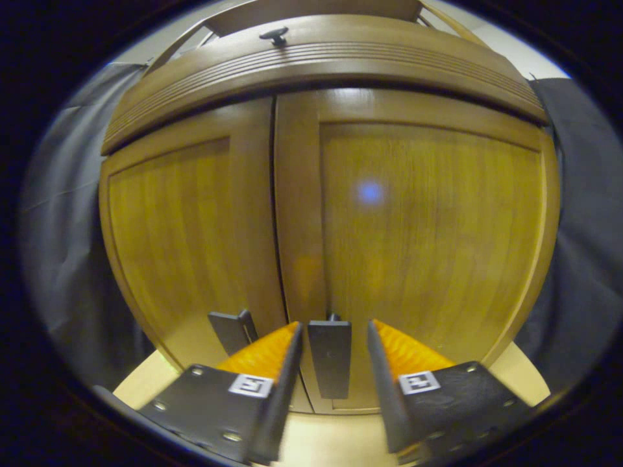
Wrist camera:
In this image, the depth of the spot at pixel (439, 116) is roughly 0.10 m.
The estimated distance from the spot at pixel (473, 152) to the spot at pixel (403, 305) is 0.15 m.
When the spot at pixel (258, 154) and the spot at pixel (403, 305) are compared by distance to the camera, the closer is the spot at pixel (258, 154).
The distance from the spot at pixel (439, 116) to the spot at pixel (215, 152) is 0.16 m.
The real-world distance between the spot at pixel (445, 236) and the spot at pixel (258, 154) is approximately 0.15 m.
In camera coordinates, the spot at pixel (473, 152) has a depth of 0.11 m.
